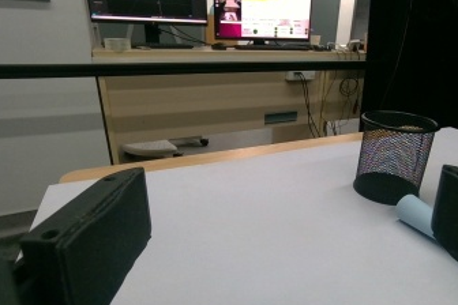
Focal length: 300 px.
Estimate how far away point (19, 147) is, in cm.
121.5
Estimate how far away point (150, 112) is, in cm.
140.8
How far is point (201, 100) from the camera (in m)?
1.480
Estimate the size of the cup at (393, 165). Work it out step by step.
True size ≈ 12.4 cm
Endpoints: (388, 203), (401, 112)
Apparent size = √((401 − 388)² + (203 − 112)²) = 92 px
